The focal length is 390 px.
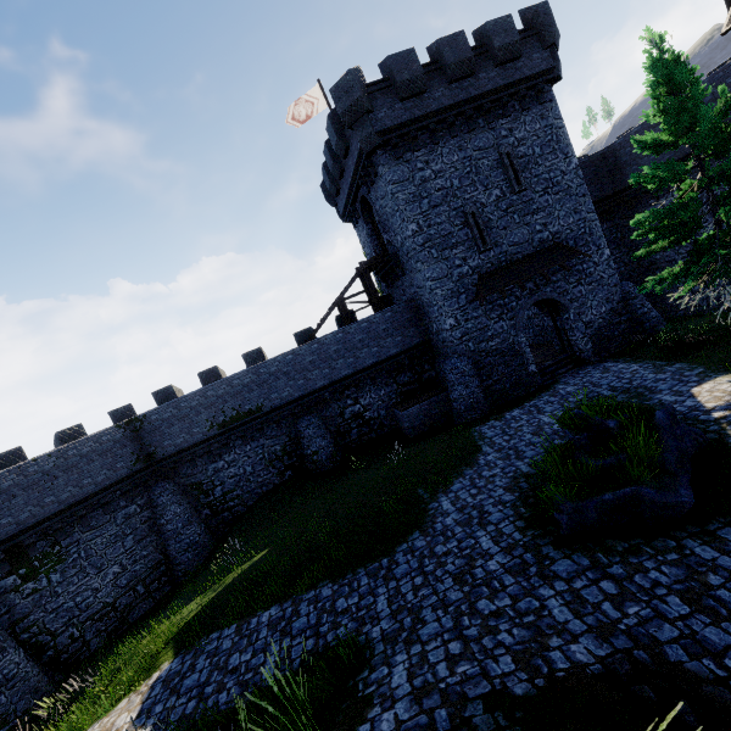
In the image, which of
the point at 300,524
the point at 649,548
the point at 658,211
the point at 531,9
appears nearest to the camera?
the point at 649,548

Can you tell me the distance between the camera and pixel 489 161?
774 inches

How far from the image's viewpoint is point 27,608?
15712 mm

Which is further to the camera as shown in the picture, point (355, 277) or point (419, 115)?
point (355, 277)

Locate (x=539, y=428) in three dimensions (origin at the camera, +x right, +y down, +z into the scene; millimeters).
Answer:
(6581, 2398, 14815)

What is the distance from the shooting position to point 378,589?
9.34 metres

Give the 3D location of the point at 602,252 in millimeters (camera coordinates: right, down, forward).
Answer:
(12414, -5887, 20741)

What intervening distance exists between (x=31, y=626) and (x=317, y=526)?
1298 cm

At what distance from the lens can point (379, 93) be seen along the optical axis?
18.2m

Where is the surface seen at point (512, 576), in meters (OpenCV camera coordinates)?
(2.87, 4.14, 7.55)

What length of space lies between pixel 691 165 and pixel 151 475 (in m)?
26.1

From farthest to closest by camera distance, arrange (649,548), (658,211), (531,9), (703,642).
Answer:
(531,9) > (658,211) > (649,548) > (703,642)

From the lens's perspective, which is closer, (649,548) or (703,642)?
(703,642)

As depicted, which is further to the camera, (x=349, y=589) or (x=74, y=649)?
(x=74, y=649)

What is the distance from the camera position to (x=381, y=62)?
18.4 meters

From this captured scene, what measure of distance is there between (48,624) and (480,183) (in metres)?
27.8

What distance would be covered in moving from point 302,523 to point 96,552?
35.0ft

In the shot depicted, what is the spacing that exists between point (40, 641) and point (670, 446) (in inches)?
922

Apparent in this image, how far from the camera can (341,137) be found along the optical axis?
20.3 metres

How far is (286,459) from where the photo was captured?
72.0 feet

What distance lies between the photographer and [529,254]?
2008 centimetres

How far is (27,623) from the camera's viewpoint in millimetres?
15589

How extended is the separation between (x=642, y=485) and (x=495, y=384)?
11979mm
